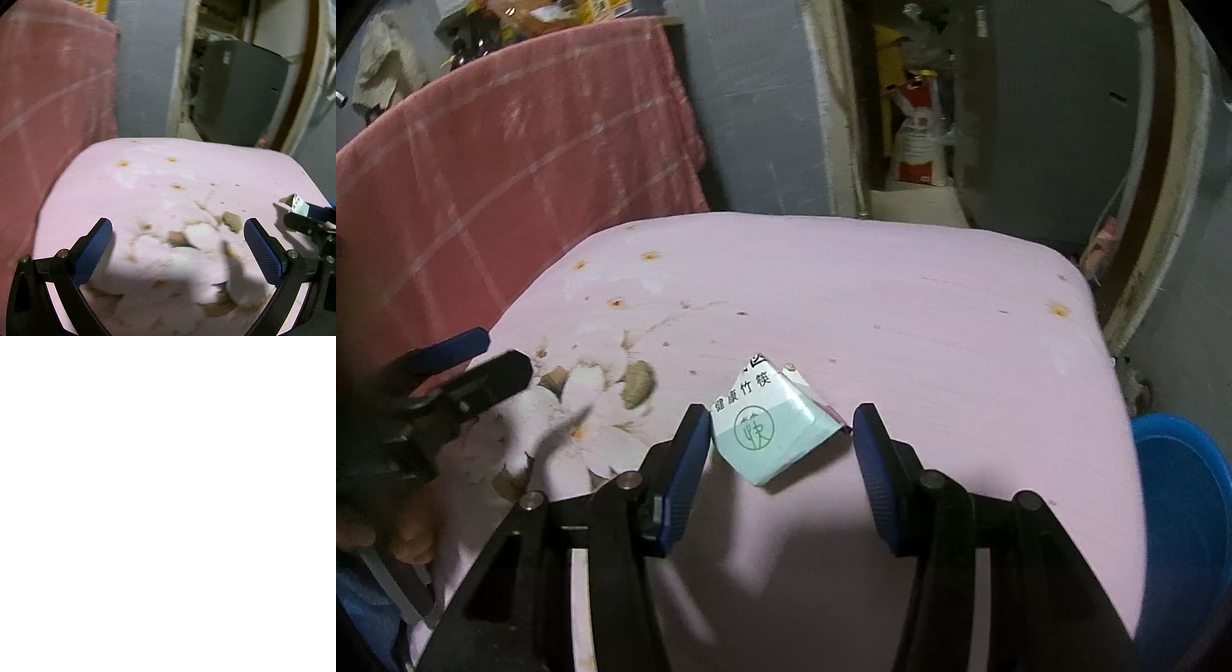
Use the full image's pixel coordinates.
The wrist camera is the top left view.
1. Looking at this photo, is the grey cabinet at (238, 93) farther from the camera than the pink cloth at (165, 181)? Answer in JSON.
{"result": true}
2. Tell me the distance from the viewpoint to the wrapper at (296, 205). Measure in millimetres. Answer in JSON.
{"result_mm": 141}
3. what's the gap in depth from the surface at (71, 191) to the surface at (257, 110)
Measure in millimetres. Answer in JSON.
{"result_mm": 807}
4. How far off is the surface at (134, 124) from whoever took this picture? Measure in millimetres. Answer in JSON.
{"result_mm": 607}
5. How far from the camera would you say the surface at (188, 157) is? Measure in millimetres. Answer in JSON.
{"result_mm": 241}
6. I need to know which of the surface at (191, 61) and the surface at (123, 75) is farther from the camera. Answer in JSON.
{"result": "surface at (191, 61)"}
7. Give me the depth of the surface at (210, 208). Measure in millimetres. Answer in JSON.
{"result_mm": 174}
